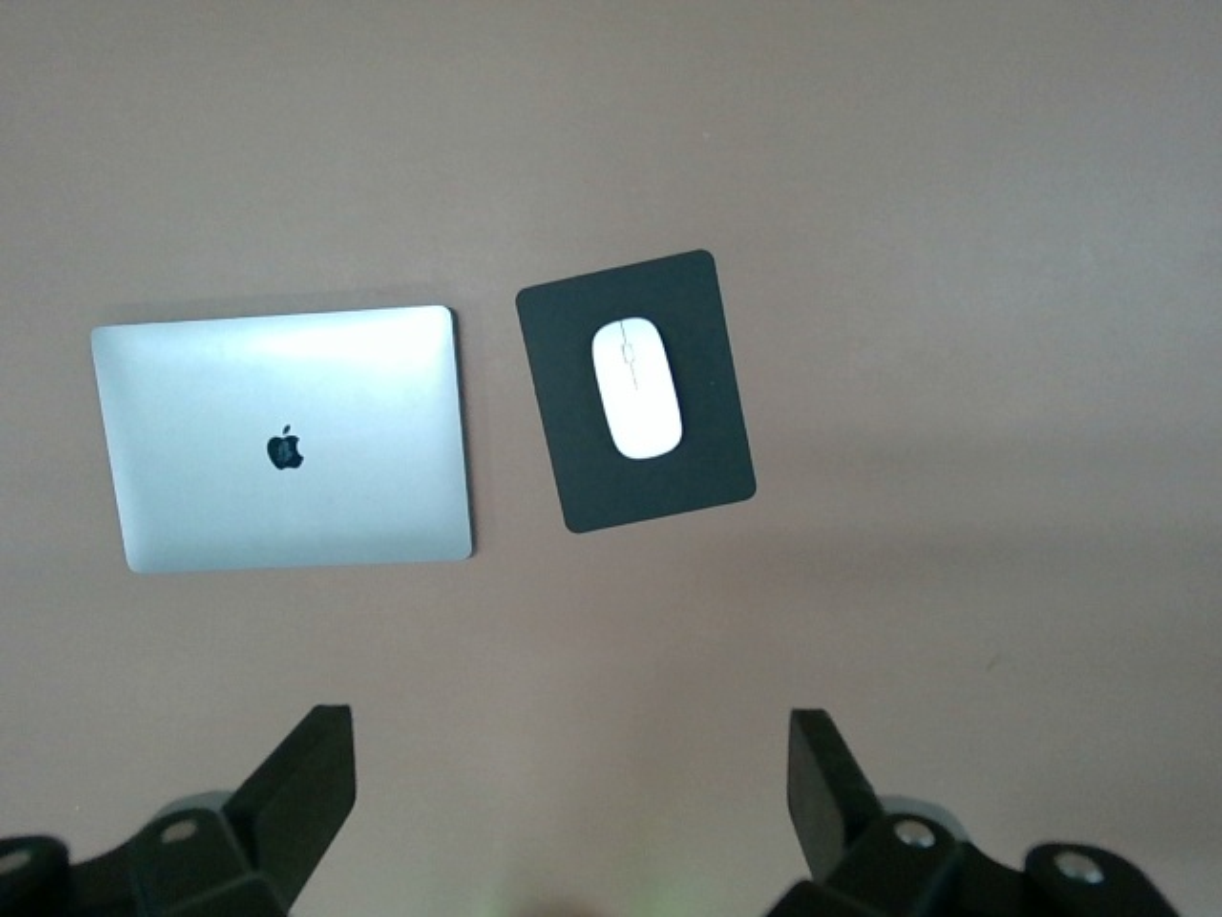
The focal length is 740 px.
Determine the length of the silver laptop. A rough figure will do. Use a full sentence.
Taking its longest dimension, the silver laptop measures about 0.30m.
Determine the length of the white mouse. A rough figure will do. Use a full sentence.
Taking its longest dimension, the white mouse measures about 0.11m.
need width of the silver laptop
A rough figure will do. Use a full sentence.
To fit around the silver laptop, the fingers should spread 0.21m.
Can you tell how far the silver laptop is from the camera? A rough figure will do. Use a full sentence.
The estimated depth of the silver laptop from the camera is 0.62m.
To pick up the white mouse, how wide is it across? A rough figure will do. Use a full sentence.
The width of the white mouse is 0.06m.
Tell me how far into the scene the white mouse sits, measured from the camera. A rough figure will do. Use a full sentence.
The distance between the lens and the white mouse is 0.59m.
